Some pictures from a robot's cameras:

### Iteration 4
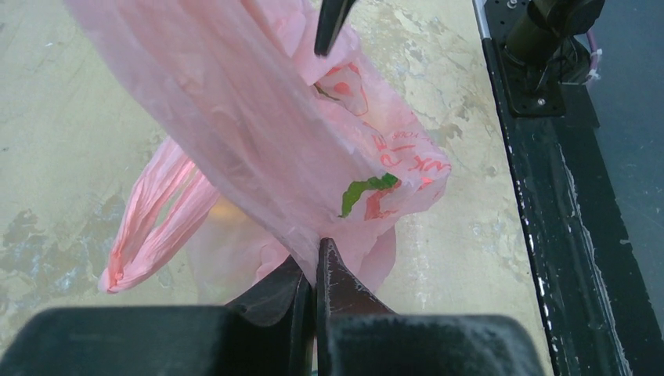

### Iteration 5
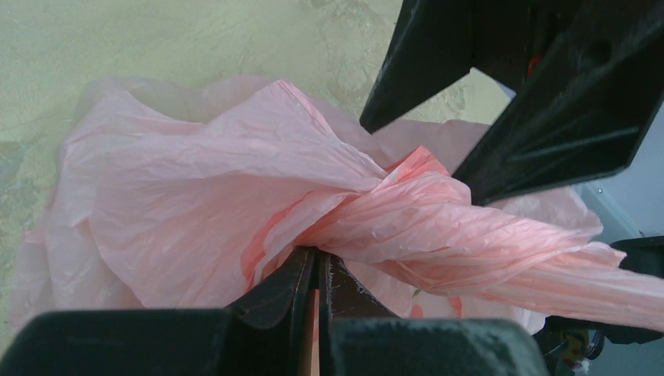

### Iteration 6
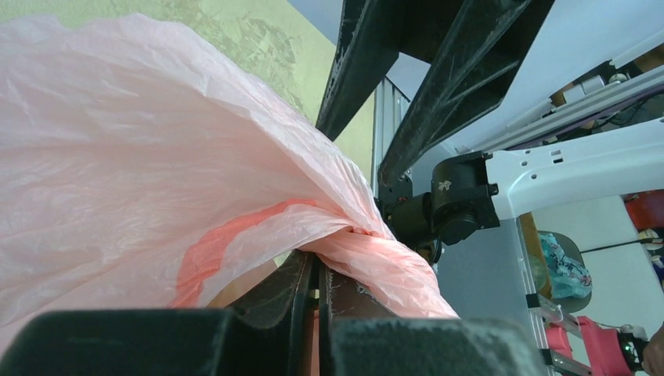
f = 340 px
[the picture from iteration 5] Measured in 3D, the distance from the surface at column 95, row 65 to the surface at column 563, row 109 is 0.300 metres.
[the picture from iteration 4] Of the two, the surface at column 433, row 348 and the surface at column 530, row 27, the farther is the surface at column 530, row 27.
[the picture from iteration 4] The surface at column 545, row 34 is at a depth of 0.389 metres.
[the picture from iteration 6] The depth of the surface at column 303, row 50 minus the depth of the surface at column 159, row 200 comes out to 0.353 metres.
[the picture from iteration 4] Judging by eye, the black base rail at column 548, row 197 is 0.379 metres from the camera.
